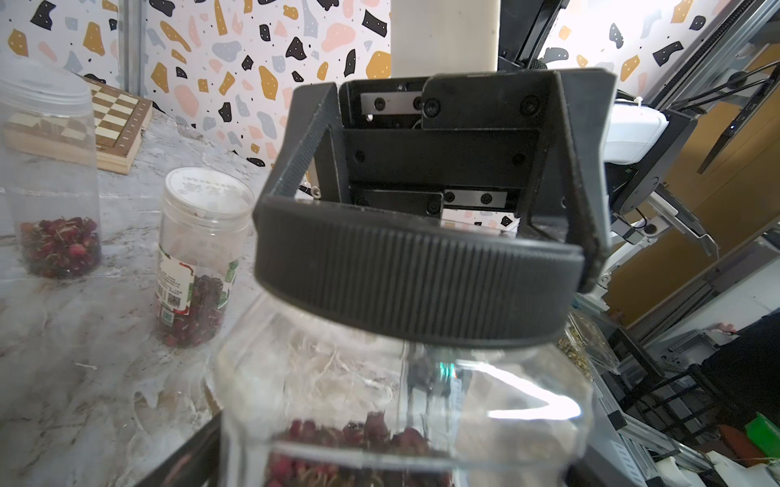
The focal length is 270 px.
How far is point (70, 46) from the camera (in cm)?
49.5
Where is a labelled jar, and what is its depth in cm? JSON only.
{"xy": [207, 200], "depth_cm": 21.5}
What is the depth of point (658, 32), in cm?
52.1
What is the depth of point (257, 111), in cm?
62.6
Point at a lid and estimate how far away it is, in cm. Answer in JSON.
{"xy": [63, 95], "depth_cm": 20.3}
